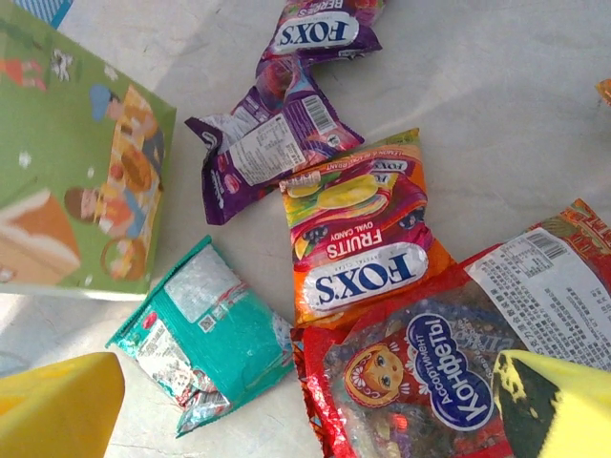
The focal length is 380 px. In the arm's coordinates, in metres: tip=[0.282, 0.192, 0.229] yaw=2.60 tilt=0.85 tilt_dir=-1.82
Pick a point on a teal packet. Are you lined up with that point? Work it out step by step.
Teal packet: at (208, 341)
Spot straight below the gripper: (385, 367)
Offset right in the picture ~ -0.143 m
Offset up in the picture ~ 0.020 m
Picture right, in the arm's axes = (cos(yaw), sin(yaw)) = (cos(2.60), sin(2.60)) = (-0.857, 0.516)
Picture up, in the arm's axes = (-sin(yaw), cos(yaw)) = (-0.516, -0.857)
Move = offset right * picture right + offset up * picture up = -0.143 * (-0.857, 0.516) + 0.020 * (-0.516, -0.857) = (0.112, -0.091) m
Goal = tip + move = (0.282, 0.192) + (0.112, -0.091) = (0.394, 0.101) m
Length of the move = sqrt(0.112**2 + (-0.091)**2) = 0.144 m
Lined up (within 0.02 m)? 0.144 >= 0.02, so no
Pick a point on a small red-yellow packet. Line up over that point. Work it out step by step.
Small red-yellow packet: at (366, 247)
Spot straight below the gripper: (385, 367)
Offset right in the picture ~ -0.010 m
Offset up in the picture ~ 0.084 m
Picture right, in the arm's axes = (cos(yaw), sin(yaw)) = (cos(2.60), sin(2.60)) = (-0.857, 0.516)
Picture up, in the arm's axes = (-sin(yaw), cos(yaw)) = (-0.516, -0.857)
Move = offset right * picture right + offset up * picture up = -0.010 * (-0.857, 0.516) + 0.084 * (-0.516, -0.857) = (-0.035, -0.077) m
Goal = tip + move = (0.282, 0.192) + (-0.035, -0.077) = (0.247, 0.115) m
Length of the move = sqrt((-0.035)**2 + (-0.077)**2) = 0.085 m
Lined up before moving (within 0.02 m)? 0.085 >= 0.02, so no
